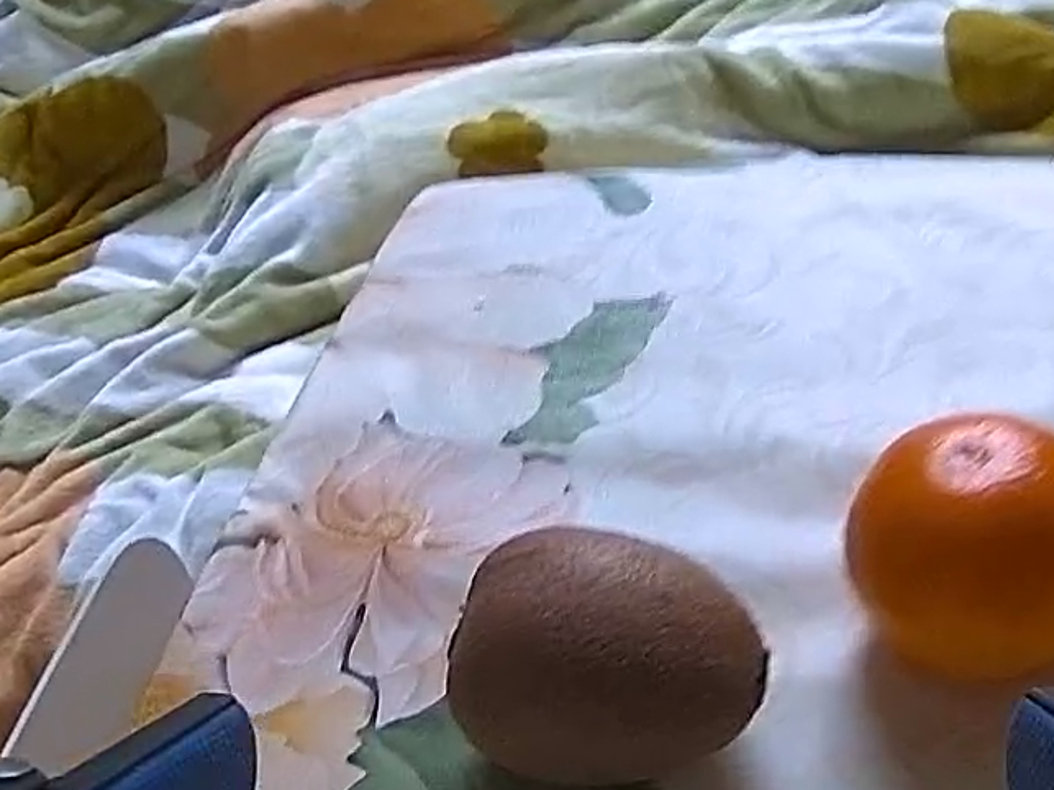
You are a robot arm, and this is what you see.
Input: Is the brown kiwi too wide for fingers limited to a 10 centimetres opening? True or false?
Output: false
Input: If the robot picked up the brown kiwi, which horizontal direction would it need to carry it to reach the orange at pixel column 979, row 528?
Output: right
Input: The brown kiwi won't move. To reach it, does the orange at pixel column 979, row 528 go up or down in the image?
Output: down
